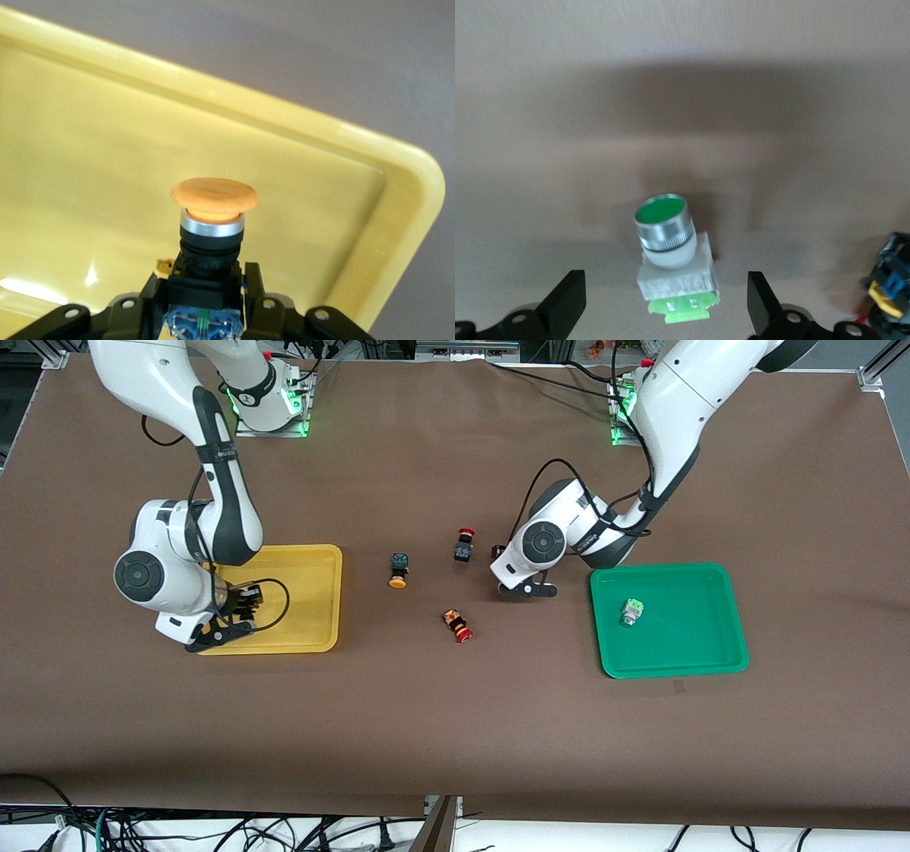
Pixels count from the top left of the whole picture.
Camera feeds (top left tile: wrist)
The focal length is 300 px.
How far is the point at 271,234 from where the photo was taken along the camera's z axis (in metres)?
0.237

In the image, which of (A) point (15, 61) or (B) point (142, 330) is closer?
(B) point (142, 330)

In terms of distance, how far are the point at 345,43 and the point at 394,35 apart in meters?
0.031

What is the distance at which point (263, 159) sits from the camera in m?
0.219

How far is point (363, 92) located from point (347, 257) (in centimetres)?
12.8

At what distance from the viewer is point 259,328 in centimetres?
10.1

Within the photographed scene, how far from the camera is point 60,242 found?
0.242 meters

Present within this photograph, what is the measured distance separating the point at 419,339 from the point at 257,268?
22.4 centimetres

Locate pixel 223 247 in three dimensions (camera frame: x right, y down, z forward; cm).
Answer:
(-0.2, 3.4, 13.2)

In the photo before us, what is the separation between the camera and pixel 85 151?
0.219m

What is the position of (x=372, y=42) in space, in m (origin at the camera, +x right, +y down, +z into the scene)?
(0.094, -0.083, 0.194)

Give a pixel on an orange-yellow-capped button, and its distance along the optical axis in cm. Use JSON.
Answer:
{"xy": [214, 198], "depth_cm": 13.2}

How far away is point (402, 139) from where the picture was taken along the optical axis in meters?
0.212

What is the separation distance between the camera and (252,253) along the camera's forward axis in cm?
24.3

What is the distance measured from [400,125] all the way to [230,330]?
0.574ft

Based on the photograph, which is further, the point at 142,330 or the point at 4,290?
the point at 4,290

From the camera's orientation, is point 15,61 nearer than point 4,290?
Yes

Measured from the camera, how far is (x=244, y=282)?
5.40 inches
